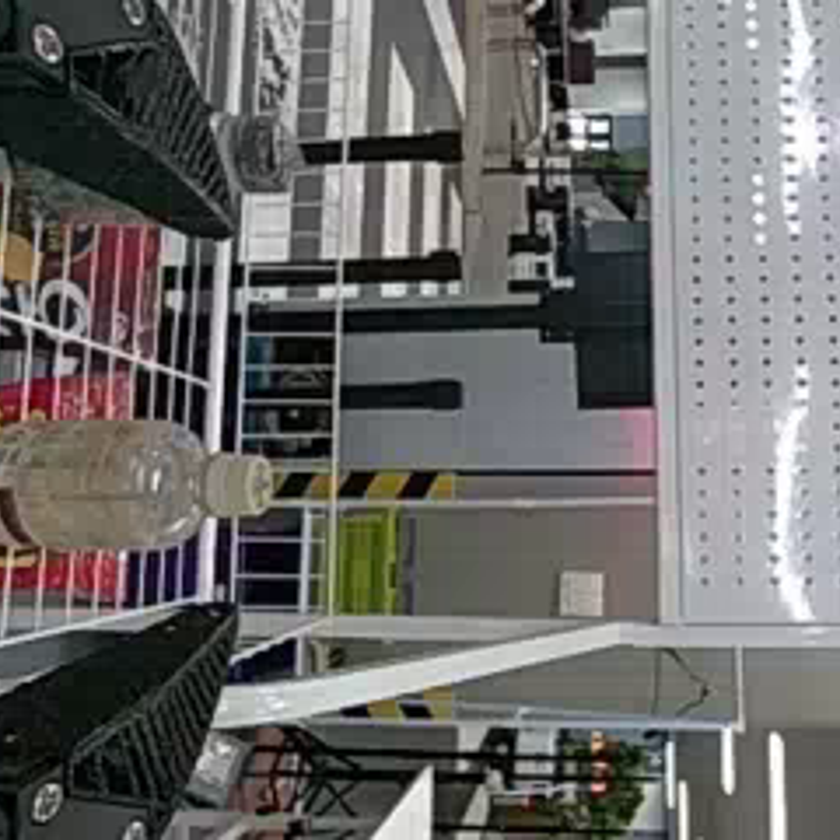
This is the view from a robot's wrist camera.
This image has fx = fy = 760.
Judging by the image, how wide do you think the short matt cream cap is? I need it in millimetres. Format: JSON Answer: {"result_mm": 31}
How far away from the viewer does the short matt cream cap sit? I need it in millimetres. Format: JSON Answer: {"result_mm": 359}
